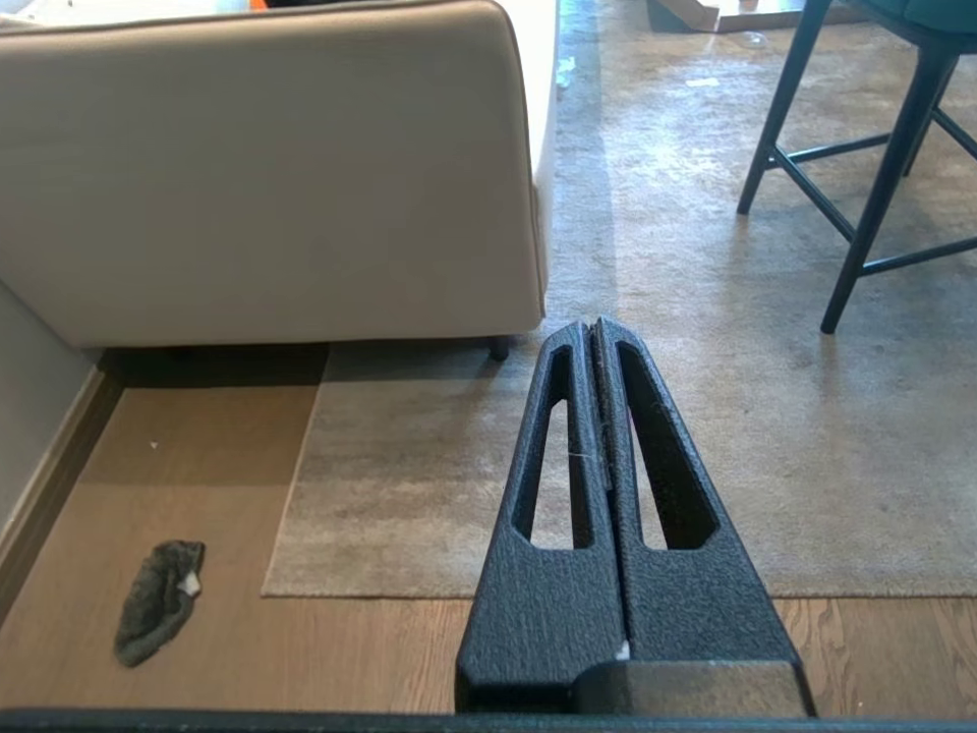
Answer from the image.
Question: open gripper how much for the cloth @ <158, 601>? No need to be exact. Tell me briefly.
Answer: 10 centimeters, roughly.

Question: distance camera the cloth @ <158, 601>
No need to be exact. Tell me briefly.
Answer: About 99 centimeters.

